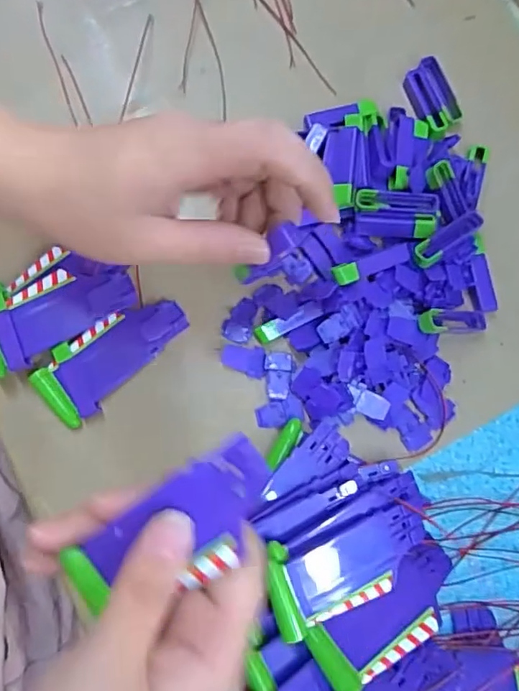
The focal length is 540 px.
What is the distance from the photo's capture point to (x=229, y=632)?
182mm

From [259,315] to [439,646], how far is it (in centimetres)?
19.7

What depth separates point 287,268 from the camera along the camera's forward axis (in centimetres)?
32.1

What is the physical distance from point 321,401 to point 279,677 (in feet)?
0.441

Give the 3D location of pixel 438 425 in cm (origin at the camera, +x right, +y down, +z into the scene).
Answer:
(10.1, 4.5, 30.4)

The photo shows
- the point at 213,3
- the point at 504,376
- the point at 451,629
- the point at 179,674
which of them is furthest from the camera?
the point at 213,3

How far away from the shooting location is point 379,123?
1.081 feet

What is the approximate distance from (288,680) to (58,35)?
1.318 ft

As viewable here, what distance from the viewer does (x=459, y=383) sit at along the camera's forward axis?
0.310 m

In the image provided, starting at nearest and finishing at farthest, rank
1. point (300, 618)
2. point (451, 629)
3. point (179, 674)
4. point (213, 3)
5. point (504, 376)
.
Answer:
point (179, 674), point (300, 618), point (451, 629), point (504, 376), point (213, 3)

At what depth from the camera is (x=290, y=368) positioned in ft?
1.016

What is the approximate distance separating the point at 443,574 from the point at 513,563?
0.129 feet

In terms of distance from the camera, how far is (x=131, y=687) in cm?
16.8

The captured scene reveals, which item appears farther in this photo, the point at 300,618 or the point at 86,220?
the point at 300,618

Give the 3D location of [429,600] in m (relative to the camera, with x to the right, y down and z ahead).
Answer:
(0.087, 0.131, 0.278)

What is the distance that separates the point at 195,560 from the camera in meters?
0.197

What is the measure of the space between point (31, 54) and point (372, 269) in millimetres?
268

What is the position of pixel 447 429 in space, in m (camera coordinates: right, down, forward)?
(0.106, 0.047, 0.305)

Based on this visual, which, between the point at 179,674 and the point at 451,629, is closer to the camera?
the point at 179,674

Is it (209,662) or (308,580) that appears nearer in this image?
(209,662)

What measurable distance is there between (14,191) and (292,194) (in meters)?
0.119

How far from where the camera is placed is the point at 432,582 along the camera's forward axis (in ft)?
0.928

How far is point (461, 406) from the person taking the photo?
0.307m
